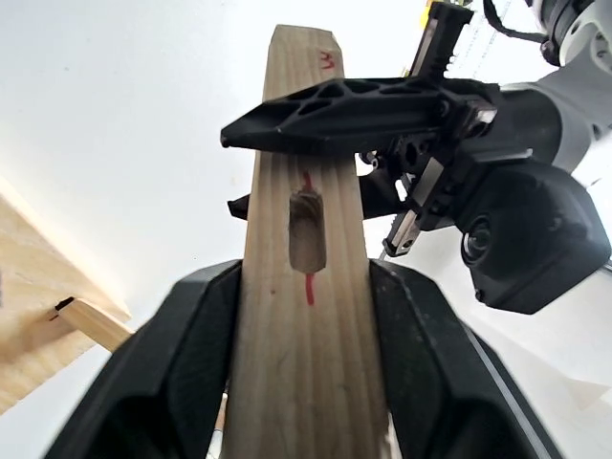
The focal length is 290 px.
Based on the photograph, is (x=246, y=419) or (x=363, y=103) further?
(x=363, y=103)

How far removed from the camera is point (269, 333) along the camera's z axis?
79mm

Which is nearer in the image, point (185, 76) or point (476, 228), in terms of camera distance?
point (476, 228)

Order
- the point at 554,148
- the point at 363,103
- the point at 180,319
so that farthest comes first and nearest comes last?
the point at 554,148
the point at 363,103
the point at 180,319

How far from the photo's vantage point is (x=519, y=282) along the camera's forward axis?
0.332 ft

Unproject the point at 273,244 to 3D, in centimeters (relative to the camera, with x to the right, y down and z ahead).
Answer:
(-1.1, -0.1, 9.4)

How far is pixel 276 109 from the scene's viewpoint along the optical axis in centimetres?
11.0

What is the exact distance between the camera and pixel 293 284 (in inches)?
3.42

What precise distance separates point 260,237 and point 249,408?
0.160 feet

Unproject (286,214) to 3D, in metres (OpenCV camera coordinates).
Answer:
(-0.007, -0.011, 0.100)

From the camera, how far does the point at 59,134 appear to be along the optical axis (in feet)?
0.639

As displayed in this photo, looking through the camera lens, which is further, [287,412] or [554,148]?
[554,148]

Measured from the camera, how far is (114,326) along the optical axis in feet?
0.709

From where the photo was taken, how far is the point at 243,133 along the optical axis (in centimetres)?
10.8

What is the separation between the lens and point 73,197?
22.1 centimetres

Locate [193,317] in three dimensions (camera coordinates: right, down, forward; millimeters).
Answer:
(-24, 15, 61)

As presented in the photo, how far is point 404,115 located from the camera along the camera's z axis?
11.4 centimetres

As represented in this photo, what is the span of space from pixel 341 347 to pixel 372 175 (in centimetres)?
11.5

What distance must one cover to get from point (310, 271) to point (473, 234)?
78mm

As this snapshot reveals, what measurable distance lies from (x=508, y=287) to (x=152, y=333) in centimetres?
11.4

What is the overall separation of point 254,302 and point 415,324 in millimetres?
44

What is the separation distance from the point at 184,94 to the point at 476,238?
25.0cm

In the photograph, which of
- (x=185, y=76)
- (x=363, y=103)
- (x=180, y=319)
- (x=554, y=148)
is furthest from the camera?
(x=185, y=76)
